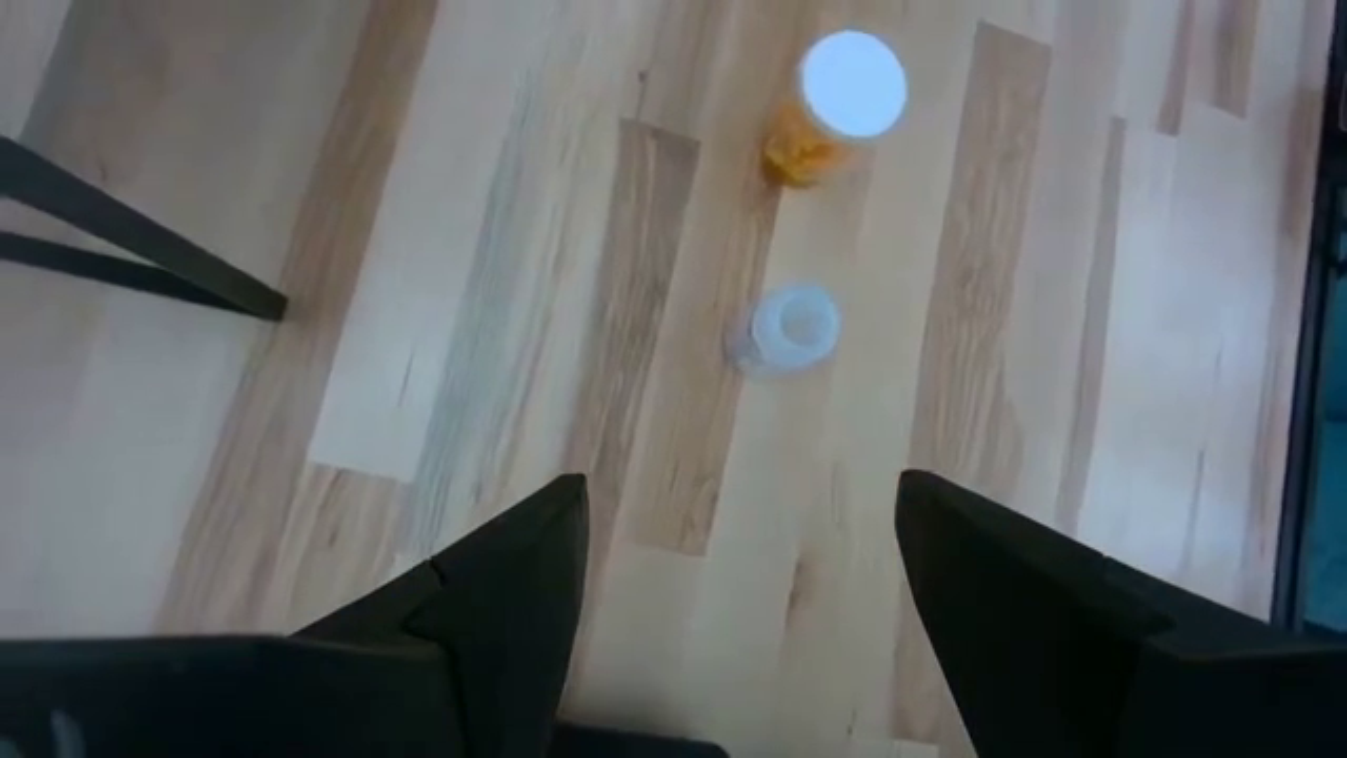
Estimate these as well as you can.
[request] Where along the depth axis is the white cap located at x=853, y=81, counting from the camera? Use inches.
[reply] 10.7 in.
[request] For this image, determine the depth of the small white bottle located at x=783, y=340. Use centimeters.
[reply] 26.4 cm.
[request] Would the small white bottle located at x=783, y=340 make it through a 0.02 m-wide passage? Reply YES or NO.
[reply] NO.
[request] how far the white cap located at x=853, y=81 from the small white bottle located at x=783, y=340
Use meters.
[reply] 0.109 m.
